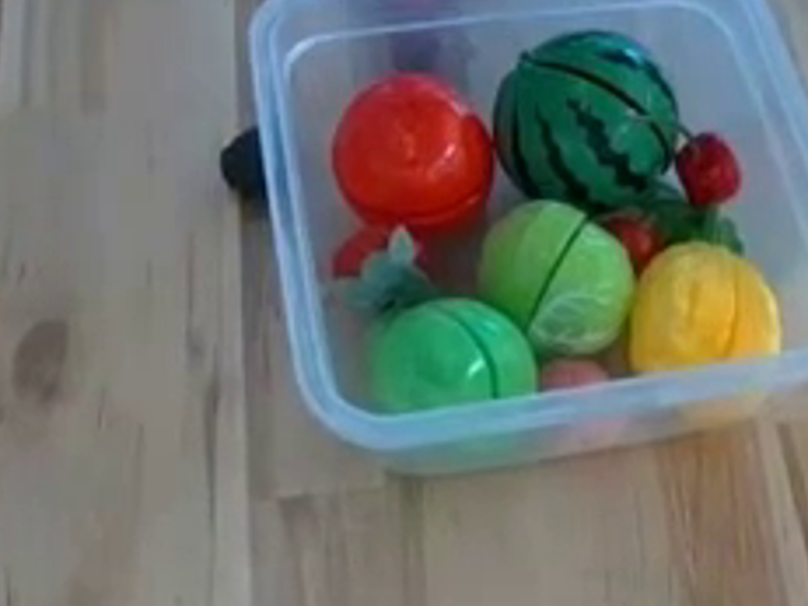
<question>Could you tell me whether the red fruit near 410,152 would fit into a gap 10cm wide? Answer yes or no.</question>
<answer>yes</answer>
<question>Can I get the width of the striped watermelon ball near 592,110?</question>
<answer>roughly 6.3cm</answer>
<question>What depth would a depth sensor at the camera report for the red fruit near 410,152?</question>
<answer>roughly 40.3cm</answer>
<question>Find the distance between the striped watermelon ball near 592,110 and the camera.</question>
<answer>roughly 38.0cm</answer>
